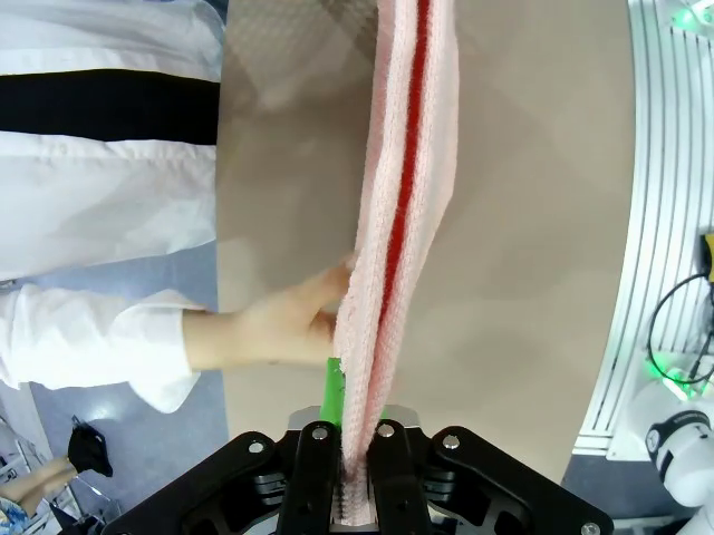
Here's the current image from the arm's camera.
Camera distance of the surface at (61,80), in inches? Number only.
12.3
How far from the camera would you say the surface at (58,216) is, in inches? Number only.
14.3
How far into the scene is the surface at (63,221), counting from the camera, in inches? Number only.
14.7
